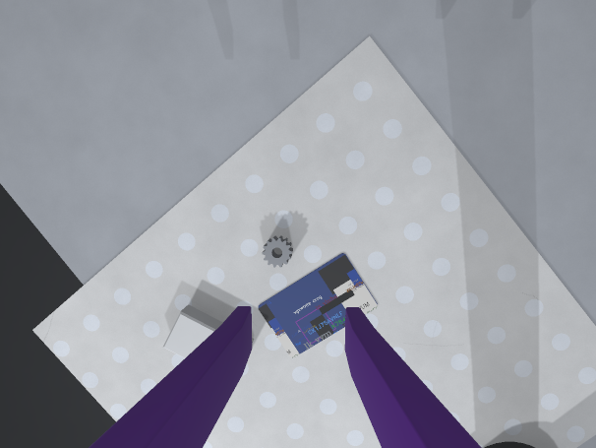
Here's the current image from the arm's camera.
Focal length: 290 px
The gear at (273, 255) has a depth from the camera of 22.7 centimeters.
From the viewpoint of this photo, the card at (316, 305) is 23.9 centimeters away.
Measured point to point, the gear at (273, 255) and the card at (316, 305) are 5.6 centimeters apart.
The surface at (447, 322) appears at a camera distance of 23.6 centimeters.
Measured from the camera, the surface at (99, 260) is 24.7 centimeters away.
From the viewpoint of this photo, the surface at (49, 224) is 24.6 centimeters away.
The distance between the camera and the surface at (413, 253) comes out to 23.2 centimeters.
